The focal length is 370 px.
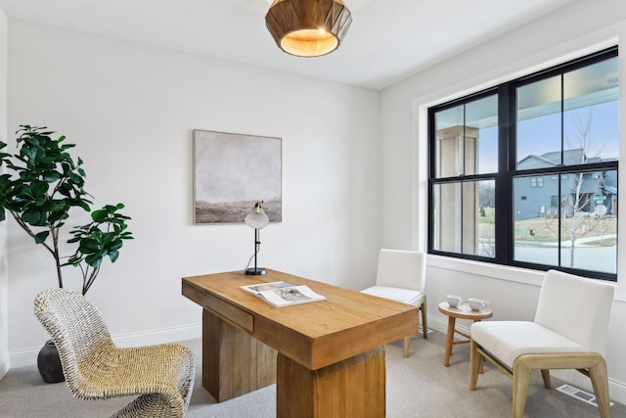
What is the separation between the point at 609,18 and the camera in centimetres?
243

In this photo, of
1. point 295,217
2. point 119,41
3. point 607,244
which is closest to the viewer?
point 607,244

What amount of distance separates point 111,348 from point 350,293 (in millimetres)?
1360

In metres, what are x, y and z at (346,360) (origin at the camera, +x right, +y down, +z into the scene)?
(0.16, 0.70, 1.69)

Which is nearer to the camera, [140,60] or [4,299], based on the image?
[4,299]

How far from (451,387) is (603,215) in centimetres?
163

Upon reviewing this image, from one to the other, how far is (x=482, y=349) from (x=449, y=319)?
15.7 inches

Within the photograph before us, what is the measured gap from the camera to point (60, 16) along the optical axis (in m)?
2.79

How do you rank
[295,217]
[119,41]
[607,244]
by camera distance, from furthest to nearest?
1. [295,217]
2. [119,41]
3. [607,244]

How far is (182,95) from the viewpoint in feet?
11.2

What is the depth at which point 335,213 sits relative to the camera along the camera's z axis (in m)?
4.26

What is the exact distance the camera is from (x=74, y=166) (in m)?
2.68

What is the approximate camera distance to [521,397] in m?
2.04

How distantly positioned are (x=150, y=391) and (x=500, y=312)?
2757 mm

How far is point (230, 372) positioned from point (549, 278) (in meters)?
2.23

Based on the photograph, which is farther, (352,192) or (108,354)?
(352,192)

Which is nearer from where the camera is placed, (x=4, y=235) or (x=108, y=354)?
(x=108, y=354)

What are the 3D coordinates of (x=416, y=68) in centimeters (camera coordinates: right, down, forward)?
(107, -146, 380)

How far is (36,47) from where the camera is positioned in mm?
2893

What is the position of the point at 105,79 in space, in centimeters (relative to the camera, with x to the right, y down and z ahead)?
(-177, -110, 312)

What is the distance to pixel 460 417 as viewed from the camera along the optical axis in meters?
2.19

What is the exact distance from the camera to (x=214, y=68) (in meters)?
3.56

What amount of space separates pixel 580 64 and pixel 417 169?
1.64 metres
